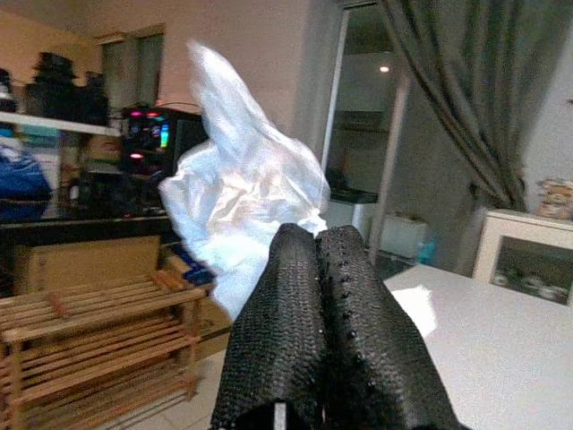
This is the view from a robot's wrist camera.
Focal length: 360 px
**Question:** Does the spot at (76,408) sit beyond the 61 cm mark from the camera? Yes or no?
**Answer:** Yes.

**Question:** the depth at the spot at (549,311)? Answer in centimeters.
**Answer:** 85.9

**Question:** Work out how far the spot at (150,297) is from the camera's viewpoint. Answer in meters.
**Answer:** 1.202

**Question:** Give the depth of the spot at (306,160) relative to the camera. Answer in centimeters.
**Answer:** 13.7

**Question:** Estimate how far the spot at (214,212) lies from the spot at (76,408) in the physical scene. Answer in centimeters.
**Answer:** 129.6

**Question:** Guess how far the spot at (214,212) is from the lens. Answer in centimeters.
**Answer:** 13.4

